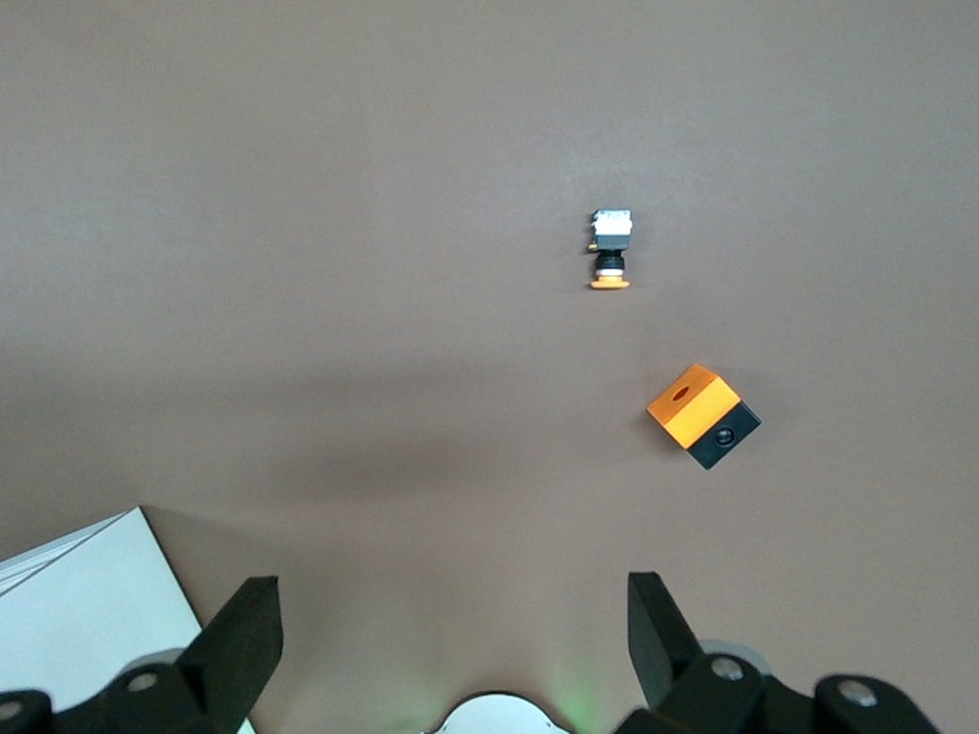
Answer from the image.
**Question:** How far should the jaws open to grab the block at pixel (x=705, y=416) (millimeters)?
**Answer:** It measures about 89 mm.

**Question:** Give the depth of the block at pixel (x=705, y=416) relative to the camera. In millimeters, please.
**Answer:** 566 mm from the camera.

